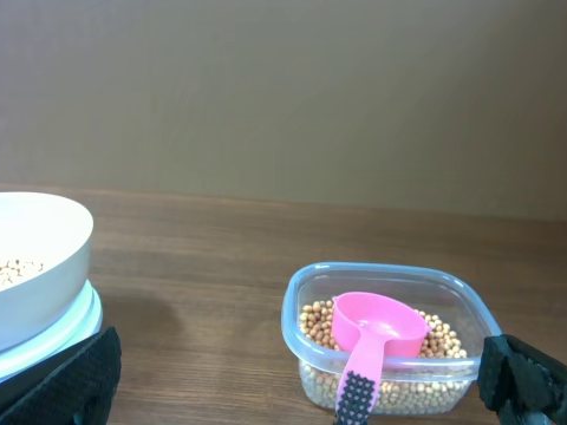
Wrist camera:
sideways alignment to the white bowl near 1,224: left by 281 mm
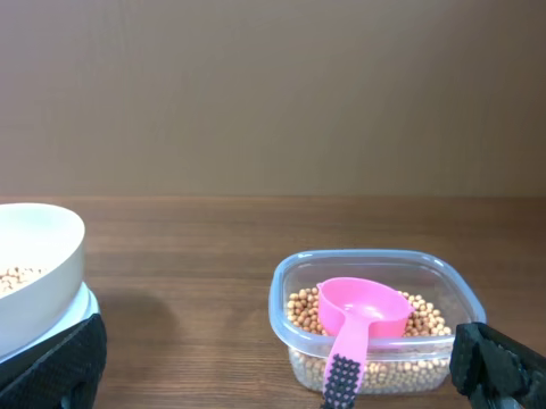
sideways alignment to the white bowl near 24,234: left by 258 mm
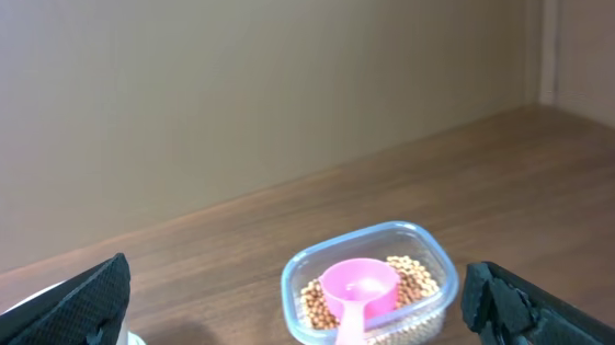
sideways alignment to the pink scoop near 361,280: right by 60 mm
